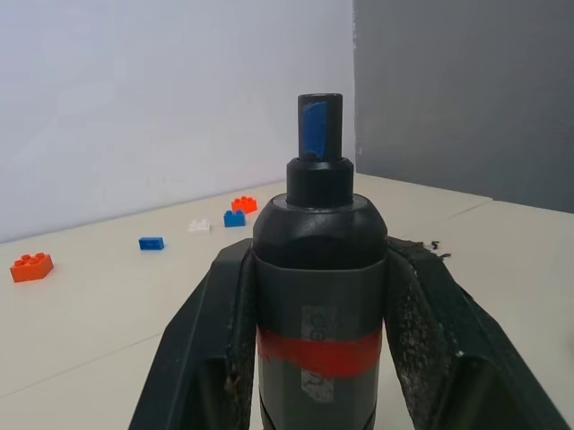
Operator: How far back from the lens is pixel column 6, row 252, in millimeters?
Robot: 505mm
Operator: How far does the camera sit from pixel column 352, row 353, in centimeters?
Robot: 8.3cm
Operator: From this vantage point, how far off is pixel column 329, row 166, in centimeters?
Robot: 8.1cm
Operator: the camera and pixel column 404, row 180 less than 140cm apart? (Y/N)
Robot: Y
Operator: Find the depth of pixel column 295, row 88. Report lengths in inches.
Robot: 30.1in
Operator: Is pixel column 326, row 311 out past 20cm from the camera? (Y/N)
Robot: N
